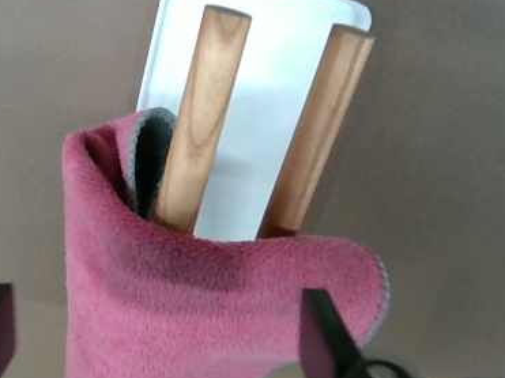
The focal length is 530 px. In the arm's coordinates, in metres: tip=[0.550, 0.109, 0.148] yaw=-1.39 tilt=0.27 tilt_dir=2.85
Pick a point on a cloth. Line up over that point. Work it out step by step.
Cloth: at (181, 320)
Going straight down, the gripper lands at: (159, 312)
Error right in the image ≈ 0.008 m
Error up in the image ≈ -0.003 m
Image right, in the arm's axes = (cos(yaw), sin(yaw)) = (cos(-1.39), sin(-1.39)) = (0.180, -0.984)
Image up, in the arm's axes = (-sin(yaw), cos(yaw)) = (0.984, 0.180)
Move = error right * image right + error up * image up = 0.008 * (0.180, -0.984) + (-0.003) * (0.984, 0.180) = (-0.002, -0.008) m
New position = tip + move = (0.550, 0.109) + (-0.002, -0.008) = (0.548, 0.101) m
Length of the move = sqrt((-0.002)^2 + (-0.008)^2) = 0.008 m
Lined up before moving (within 0.02 m)? 0.008 < 0.02, so yes
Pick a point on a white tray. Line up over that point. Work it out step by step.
White tray: at (293, 16)
Going straight down, the gripper lands at: (159, 312)
Error right in the image ≈ 0.048 m
Error up in the image ≈ 0.074 m
Image right, in the arm's axes = (cos(yaw), sin(yaw)) = (cos(-1.39), sin(-1.39)) = (0.180, -0.984)
Image up, in the arm's axes = (-sin(yaw), cos(yaw)) = (0.984, 0.180)
Move = error right * image right + error up * image up = 0.048 * (0.180, -0.984) + 0.074 * (0.984, 0.180) = (0.081, -0.034) m
New position = tip + move = (0.550, 0.109) + (0.081, -0.034) = (0.631, 0.075) m
Length of the move = sqrt(0.081^2 + (-0.034)^2) = 0.088 m
Lined up before moving (within 0.02 m)? 0.088 >= 0.02, so no
